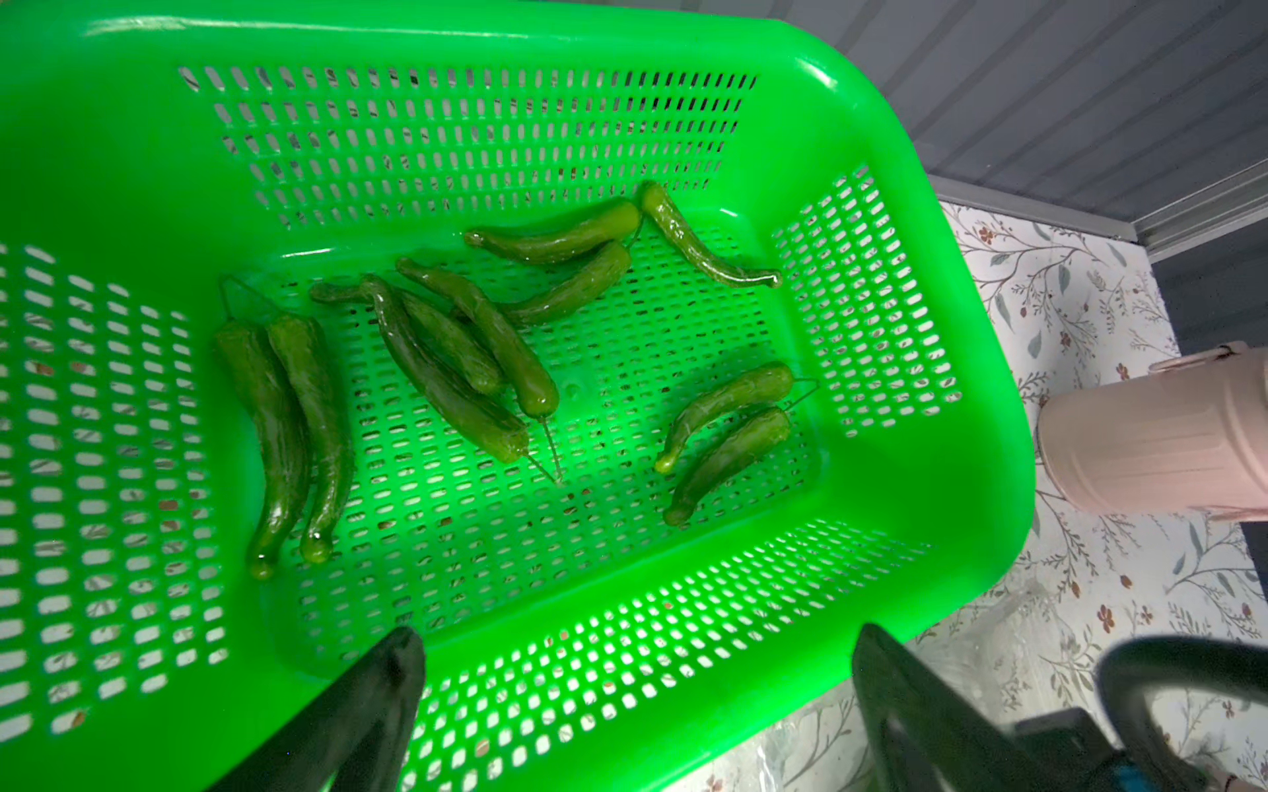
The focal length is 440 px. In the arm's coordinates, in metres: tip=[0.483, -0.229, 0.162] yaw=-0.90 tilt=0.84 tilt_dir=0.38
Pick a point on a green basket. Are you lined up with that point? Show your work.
Green basket: pixel (284, 144)
Going straight down, the gripper lands at: (550, 594)
Gap right in the image ≈ -0.125 m
Gap up in the image ≈ 0.168 m
Image right, in the arm's axes = (cos(yaw), sin(yaw)) = (cos(-0.90), sin(-0.90)) = (0.622, -0.783)
Image up, in the arm's axes = (-sin(yaw), cos(yaw)) = (0.783, 0.622)
Move = gap right × image right + gap up × image up = -0.125 × (0.622, -0.783) + 0.168 × (0.783, 0.622) = (0.054, 0.202) m
New position = tip + move = (0.483, -0.229) + (0.054, 0.202) = (0.537, -0.027) m
Distance to move = √(0.054² + 0.202²) = 0.209 m
Lined up (within 0.02 m)? 0.209 ≥ 0.02, so no
